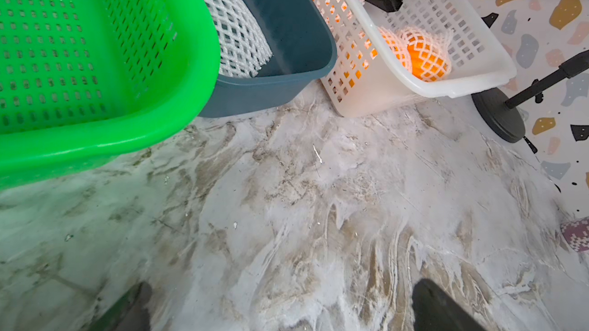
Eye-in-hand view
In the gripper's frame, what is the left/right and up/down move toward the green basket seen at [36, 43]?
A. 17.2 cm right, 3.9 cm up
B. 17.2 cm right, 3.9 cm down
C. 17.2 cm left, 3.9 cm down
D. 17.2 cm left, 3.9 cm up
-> D. 17.2 cm left, 3.9 cm up
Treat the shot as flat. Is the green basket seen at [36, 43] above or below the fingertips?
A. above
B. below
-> A. above
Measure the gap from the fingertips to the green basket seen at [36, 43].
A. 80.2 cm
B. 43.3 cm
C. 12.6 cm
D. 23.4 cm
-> D. 23.4 cm
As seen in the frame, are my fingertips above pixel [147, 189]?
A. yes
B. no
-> B. no
